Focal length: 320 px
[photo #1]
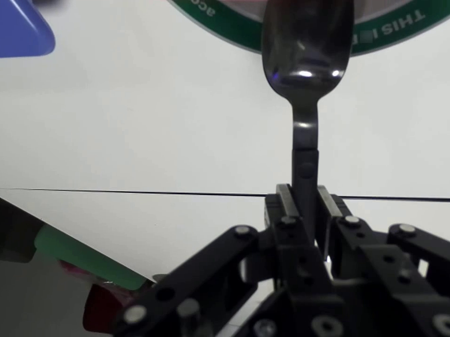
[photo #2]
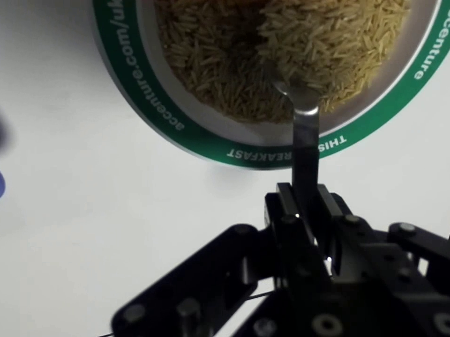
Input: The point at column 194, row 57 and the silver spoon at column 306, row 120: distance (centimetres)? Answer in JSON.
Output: {"answer_cm": 6.0}
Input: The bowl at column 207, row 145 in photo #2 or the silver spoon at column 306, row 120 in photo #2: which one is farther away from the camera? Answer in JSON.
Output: {"answer": "bowl"}
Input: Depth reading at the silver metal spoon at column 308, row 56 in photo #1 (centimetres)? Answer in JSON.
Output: {"answer_cm": 13.5}
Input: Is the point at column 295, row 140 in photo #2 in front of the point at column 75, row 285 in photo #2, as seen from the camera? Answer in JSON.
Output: {"answer": true}
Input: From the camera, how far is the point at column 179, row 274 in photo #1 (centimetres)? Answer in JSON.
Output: {"answer_cm": 9.8}
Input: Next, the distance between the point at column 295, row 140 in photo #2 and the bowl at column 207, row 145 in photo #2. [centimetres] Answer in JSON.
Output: {"answer_cm": 4.7}
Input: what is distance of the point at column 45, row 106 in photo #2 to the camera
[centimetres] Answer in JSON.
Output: {"answer_cm": 20.0}
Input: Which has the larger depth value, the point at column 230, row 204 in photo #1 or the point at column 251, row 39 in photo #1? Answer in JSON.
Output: {"answer": "point at column 230, row 204 in photo #1"}
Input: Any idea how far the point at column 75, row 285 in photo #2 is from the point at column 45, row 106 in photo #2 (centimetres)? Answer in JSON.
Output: {"answer_cm": 19.4}
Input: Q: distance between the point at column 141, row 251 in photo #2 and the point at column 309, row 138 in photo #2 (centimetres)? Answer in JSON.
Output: {"answer_cm": 20.8}
